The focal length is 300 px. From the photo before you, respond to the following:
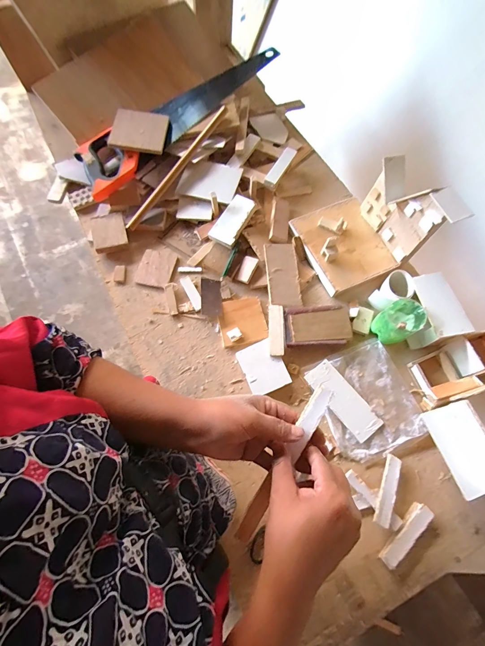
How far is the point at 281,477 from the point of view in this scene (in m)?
0.29

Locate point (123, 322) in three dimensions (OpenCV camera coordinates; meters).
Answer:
(-0.202, 0.000, 0.512)

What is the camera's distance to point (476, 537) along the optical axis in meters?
0.42

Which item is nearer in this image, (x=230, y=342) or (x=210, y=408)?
(x=210, y=408)

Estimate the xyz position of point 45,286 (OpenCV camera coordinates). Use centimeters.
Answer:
(-90.6, -17.0, 138.2)

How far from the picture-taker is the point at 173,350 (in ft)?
1.63

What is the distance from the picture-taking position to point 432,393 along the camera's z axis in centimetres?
45.3

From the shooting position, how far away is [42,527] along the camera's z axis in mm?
180

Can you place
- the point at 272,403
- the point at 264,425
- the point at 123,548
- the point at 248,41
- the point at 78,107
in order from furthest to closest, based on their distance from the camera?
the point at 248,41 > the point at 78,107 > the point at 272,403 > the point at 264,425 > the point at 123,548

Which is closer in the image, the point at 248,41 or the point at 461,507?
the point at 461,507

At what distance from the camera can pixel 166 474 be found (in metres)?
0.32

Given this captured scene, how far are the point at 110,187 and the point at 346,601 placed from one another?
74.2 cm

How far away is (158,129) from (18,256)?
1233mm

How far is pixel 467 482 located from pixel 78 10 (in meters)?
1.04

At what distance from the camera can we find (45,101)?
0.60 meters

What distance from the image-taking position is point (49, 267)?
1.40 meters

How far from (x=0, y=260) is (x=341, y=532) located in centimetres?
175.2

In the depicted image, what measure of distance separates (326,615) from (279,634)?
21.7cm

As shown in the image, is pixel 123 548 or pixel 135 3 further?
pixel 135 3

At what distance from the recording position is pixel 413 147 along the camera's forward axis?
83.8cm

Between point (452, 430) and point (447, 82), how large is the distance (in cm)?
84.2

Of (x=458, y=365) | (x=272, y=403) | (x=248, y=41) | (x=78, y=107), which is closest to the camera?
(x=272, y=403)

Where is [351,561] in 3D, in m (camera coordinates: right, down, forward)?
(0.148, 0.323, 0.406)
